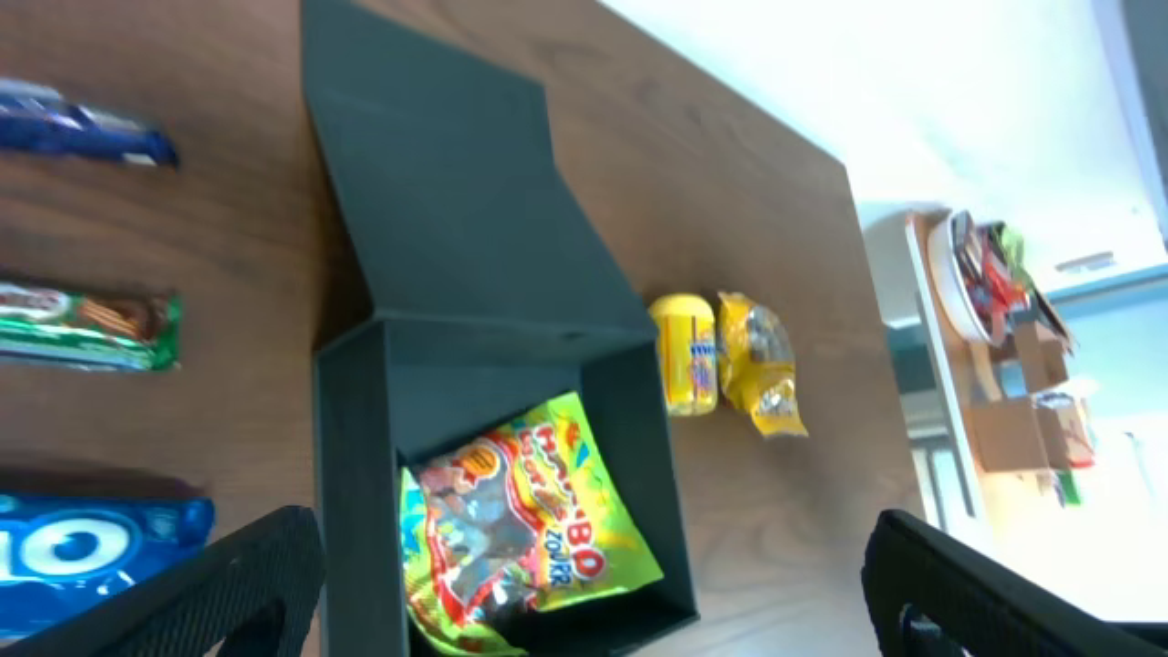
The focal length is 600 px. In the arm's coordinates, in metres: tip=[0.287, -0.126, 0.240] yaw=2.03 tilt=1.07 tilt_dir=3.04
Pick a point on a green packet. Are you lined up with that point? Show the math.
Green packet: pixel (66, 327)
Going straight down, the gripper lands at: (194, 551)
Offset right in the picture ≈ -0.068 m
Offset up in the picture ≈ 0.081 m
Picture right, in the arm's axes = (cos(yaw), sin(yaw)) = (cos(2.03), sin(2.03)) = (-0.443, 0.896)
Picture up, in the arm's axes = (-sin(yaw), cos(yaw)) = (-0.896, -0.443)
Move = offset right · picture right + offset up · picture up = -0.068 · (-0.443, 0.896) + 0.081 · (-0.896, -0.443) = (-0.042, -0.097) m
Goal = tip + move = (0.287, -0.126) + (-0.042, -0.097) = (0.245, -0.223) m
Distance to move = √((-0.042)² + (-0.097)²) = 0.106 m
Lined up (within 0.02 m)? 0.106 ≥ 0.02, so no
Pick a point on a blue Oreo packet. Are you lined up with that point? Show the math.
Blue Oreo packet: pixel (83, 546)
Going straight down, the gripper lands at: (194, 551)
Offset right in the picture ≈ -0.043 m
Offset up in the picture ≈ 0.000 m
Picture right, in the arm's axes = (cos(yaw), sin(yaw)) = (cos(2.03), sin(2.03)) = (-0.443, 0.896)
Picture up, in the arm's axes = (-sin(yaw), cos(yaw)) = (-0.896, -0.443)
Move = offset right · picture right + offset up · picture up = -0.043 · (-0.443, 0.896) + 0.000 · (-0.896, -0.443) = (0.019, -0.039) m
Goal = tip + move = (0.287, -0.126) + (0.019, -0.039) = (0.306, -0.165) m
Distance to move = √(0.019² + (-0.039)²) = 0.043 m
Lined up (within 0.02 m)? 0.043 ≥ 0.02, so no
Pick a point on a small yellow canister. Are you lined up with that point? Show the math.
Small yellow canister: pixel (679, 311)
Going straight down, the gripper lands at: (194, 551)
Offset right in the picture ≈ 0.293 m
Offset up in the picture ≈ 0.191 m
Picture right, in the arm's axes = (cos(yaw), sin(yaw)) = (cos(2.03), sin(2.03)) = (-0.443, 0.896)
Picture up, in the arm's axes = (-sin(yaw), cos(yaw)) = (-0.896, -0.443)
Move = offset right · picture right + offset up · picture up = 0.293 · (-0.443, 0.896) + 0.191 · (-0.896, -0.443) = (-0.301, 0.178) m
Goal = tip + move = (0.287, -0.126) + (-0.301, 0.178) = (-0.014, 0.052) m
Distance to move = √((-0.301)² + 0.178²) = 0.350 m
Lined up (within 0.02 m)? 0.350 ≥ 0.02, so no
